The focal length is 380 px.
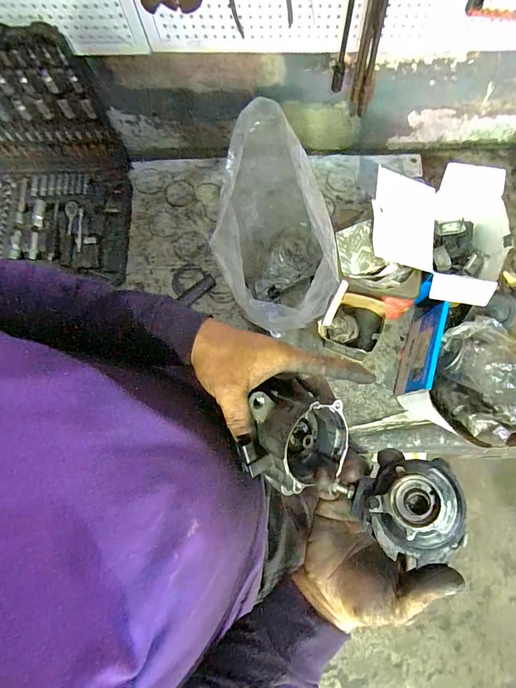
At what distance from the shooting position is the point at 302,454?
365mm

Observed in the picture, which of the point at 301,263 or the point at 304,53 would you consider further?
the point at 301,263

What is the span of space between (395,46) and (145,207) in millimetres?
612

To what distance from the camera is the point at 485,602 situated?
1.112m

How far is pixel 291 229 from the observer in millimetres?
832

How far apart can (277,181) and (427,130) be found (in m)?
0.506

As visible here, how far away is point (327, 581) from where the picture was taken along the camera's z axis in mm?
305

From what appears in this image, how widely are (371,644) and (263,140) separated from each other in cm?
142.3

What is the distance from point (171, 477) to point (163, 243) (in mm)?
731

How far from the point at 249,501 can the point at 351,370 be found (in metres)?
0.149

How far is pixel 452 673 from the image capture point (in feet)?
3.490

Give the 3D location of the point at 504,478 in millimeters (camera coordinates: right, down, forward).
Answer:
(915, 503, 1260)

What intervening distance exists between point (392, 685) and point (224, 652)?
48.15 inches

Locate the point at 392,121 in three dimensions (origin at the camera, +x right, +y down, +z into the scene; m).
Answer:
(0.329, -0.523, 0.901)

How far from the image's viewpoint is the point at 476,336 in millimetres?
659

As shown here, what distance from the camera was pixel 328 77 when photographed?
2.564 feet

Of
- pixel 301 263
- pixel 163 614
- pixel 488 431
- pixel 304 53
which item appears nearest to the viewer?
pixel 163 614

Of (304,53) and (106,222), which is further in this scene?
(106,222)

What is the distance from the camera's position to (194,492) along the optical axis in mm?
277

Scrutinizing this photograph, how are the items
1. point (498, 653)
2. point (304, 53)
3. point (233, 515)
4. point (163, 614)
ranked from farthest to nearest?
point (498, 653) → point (304, 53) → point (233, 515) → point (163, 614)

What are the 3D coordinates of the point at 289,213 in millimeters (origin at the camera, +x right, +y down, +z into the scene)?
(72, -258, 776)

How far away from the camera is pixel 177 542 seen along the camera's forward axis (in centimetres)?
25.3

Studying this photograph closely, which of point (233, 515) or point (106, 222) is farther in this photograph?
point (106, 222)
